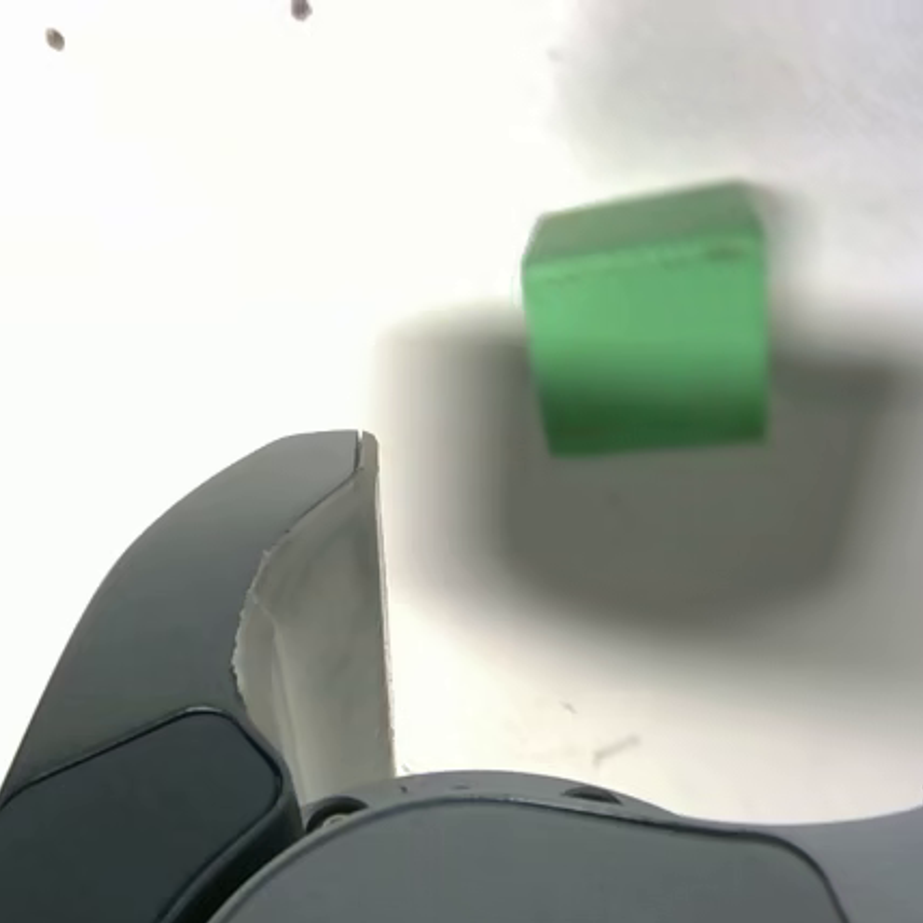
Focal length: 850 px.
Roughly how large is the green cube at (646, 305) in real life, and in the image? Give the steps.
True size ≈ 4.9 cm
Endpoints: (636, 201), (660, 445)
Size in pixels = sqrt((660 - 636)^2 + (445 - 201)^2) = 245 px
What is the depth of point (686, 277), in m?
0.142
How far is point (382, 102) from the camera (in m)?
0.176
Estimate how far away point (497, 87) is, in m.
0.169
